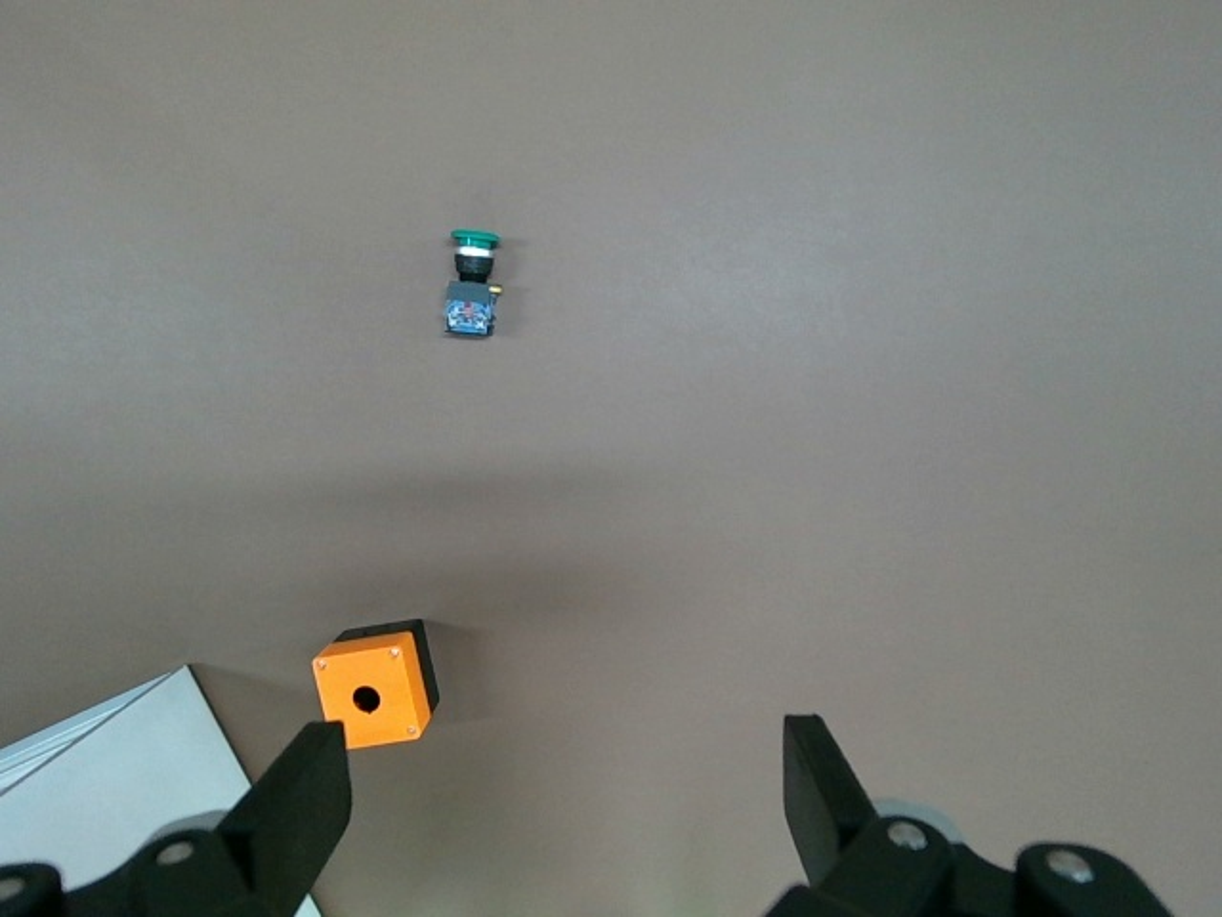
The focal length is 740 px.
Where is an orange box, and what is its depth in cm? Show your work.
Position in the image: (375, 686)
Edges: (319, 700), (430, 678)
Size in pixels = sqrt((430 - 319)**2 + (700 - 678)**2) = 113 px
Physical size ~ 8.6 cm
Depth = focal length * physical size / size in pixels = 740 * 8.6 / 113 = 56.3 cm
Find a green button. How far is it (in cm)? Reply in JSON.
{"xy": [472, 283], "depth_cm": 56.7}
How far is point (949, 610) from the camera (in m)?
0.626
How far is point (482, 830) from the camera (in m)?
0.665
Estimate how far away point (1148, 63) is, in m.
0.561
